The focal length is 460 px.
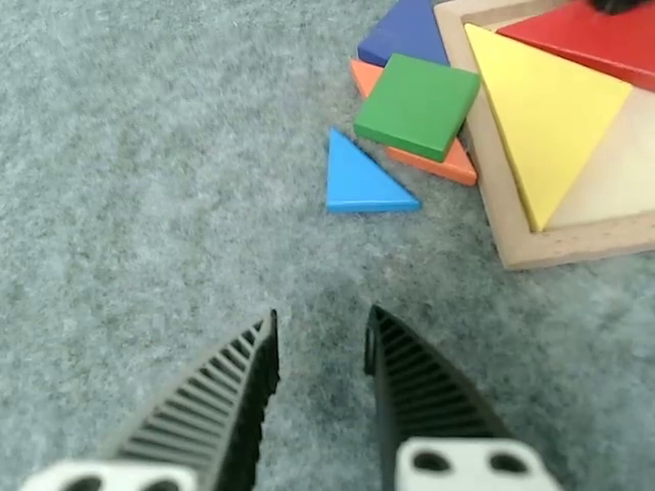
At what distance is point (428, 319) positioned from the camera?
0.147 m

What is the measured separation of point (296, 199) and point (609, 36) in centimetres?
12.7

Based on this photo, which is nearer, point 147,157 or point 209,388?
point 209,388

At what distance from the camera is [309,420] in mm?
140

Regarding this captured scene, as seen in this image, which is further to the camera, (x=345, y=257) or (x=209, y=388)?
(x=345, y=257)

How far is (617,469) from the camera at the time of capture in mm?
129

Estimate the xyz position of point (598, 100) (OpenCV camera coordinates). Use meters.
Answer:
(0.095, -0.047, 0.157)

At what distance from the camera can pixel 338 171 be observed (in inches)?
6.51

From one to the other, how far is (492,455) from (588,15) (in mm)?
172

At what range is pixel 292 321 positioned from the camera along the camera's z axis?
0.151 m

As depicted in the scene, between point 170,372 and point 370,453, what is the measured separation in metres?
0.067

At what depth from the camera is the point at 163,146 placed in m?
0.181

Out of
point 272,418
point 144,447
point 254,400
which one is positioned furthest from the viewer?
point 272,418

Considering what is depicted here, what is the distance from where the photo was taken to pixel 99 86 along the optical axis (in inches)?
7.64

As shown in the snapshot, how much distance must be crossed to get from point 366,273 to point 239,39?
0.109 m

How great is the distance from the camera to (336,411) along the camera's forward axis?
0.140 metres

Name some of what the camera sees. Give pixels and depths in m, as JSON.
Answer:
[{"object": "small blue triangle", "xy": [358, 183], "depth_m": 0.162}]

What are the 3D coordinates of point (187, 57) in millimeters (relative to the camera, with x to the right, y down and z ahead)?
(-52, -74, 189)
